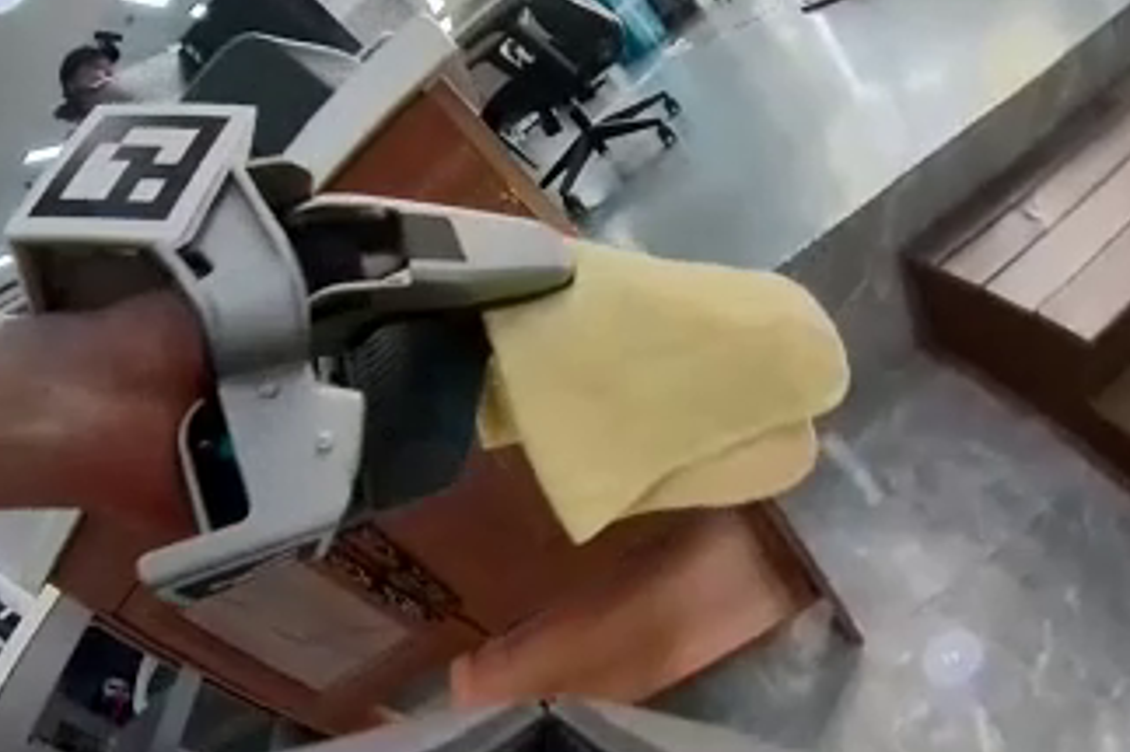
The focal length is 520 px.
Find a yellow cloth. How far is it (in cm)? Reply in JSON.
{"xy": [655, 382], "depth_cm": 20.6}
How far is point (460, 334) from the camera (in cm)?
20.3
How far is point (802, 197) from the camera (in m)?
0.81
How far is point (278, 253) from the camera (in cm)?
13.3
